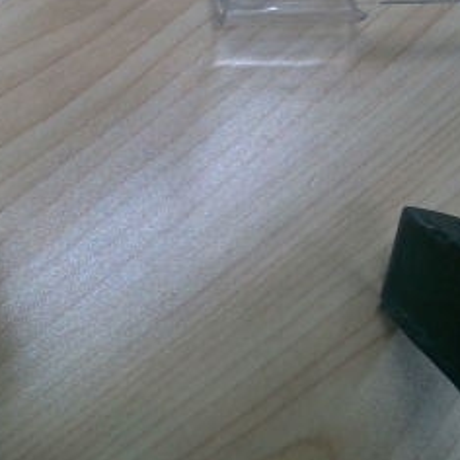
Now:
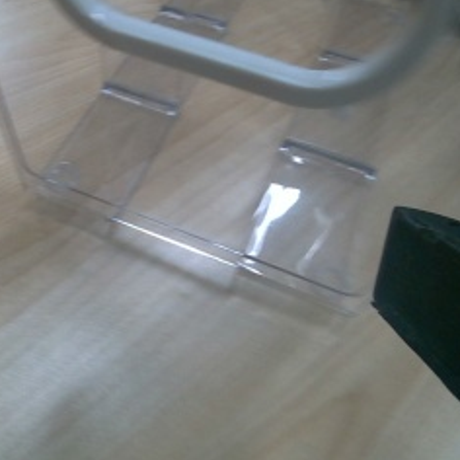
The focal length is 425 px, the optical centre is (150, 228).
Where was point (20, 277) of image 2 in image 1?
[50, 69]
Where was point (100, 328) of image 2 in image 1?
[170, 131]
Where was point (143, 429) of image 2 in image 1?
[242, 258]
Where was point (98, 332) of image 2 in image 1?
[168, 136]
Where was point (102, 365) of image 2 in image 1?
[177, 178]
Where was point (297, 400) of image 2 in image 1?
hidden
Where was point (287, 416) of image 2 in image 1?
hidden
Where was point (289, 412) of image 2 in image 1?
hidden
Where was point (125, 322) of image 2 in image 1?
[205, 124]
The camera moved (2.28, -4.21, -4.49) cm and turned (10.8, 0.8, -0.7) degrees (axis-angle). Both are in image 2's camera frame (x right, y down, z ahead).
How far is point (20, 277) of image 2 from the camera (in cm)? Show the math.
In image 1: (50, 69)
Lens distortion: small
Corrected for the turn = (50, 69) rotated by (-10.8, -0.8, 0.7) degrees = (50, 154)
Shift in y = 154 - 277 = -123 px
Pixels from centre = 154 - 228 = -74 px
Depth = (focal length * move down - pixels from centre * move ahead) / shift = (425 * (-4.21) - (-74) * (-4.49)) / (-123) = (-1789.25 - 332.26) / (-123) = -2121.51 / (-123) = 17.2 cm
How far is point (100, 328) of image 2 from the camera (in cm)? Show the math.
In image 1: (170, 131)
Lens distortion: small
Corrected for the turn = (170, 131) rotated by (-10.8, -0.8, 0.7) degrees = (164, 213)
Shift in y = 213 - 328 = -115 px
Pixels from centre = 213 - 228 = -15 px
Depth = (focal length * move down - pixels from centre * move ahead) / shift = (425 * (-4.21) - (-15) * (-4.49)) / (-115) = (-1789.25 - 67.35) / (-115) = -1856.6 / (-115) = 16.1 cm
